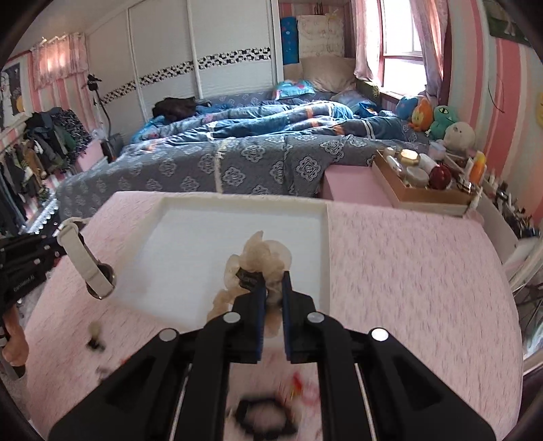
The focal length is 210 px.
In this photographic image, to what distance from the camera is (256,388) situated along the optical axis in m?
0.178

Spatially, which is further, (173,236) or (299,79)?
(299,79)

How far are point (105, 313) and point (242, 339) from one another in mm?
326

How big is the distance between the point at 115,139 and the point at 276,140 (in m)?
3.100

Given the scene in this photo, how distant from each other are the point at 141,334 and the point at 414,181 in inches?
26.54

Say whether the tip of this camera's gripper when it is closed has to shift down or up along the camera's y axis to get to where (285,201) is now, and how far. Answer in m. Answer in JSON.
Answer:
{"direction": "up", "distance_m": 0.074}

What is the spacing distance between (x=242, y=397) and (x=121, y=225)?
0.430m

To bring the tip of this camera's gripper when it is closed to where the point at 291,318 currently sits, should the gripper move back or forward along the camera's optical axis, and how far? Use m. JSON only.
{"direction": "back", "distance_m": 0.049}

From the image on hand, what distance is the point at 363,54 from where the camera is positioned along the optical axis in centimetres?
133.9

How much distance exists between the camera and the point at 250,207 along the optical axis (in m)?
0.379

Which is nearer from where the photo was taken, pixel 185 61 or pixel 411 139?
pixel 411 139

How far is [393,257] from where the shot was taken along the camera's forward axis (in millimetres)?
294

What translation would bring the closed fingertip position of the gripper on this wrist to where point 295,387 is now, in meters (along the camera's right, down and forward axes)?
(0.024, 0.144, 0.047)

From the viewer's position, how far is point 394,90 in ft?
4.844

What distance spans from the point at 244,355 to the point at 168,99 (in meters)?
2.606

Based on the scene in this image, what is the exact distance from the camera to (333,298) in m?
0.258

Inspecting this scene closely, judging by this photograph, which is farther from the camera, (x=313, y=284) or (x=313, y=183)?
(x=313, y=183)

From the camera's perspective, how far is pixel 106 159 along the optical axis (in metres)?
2.223

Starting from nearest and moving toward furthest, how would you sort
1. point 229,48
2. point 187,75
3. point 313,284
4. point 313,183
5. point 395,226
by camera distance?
1. point 313,284
2. point 395,226
3. point 313,183
4. point 229,48
5. point 187,75

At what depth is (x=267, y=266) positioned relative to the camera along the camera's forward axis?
0.113 m

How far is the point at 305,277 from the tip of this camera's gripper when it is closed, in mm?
167

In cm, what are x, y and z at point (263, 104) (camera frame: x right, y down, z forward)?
(-7.9, -115.0, 179.7)

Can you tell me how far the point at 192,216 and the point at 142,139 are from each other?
66.12 inches

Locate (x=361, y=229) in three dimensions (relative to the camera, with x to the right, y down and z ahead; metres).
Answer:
(0.157, 0.011, 0.344)

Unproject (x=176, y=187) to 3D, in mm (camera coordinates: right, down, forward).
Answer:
(-388, -144, 785)

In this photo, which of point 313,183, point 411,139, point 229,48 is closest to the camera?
point 313,183

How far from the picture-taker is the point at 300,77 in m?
2.039
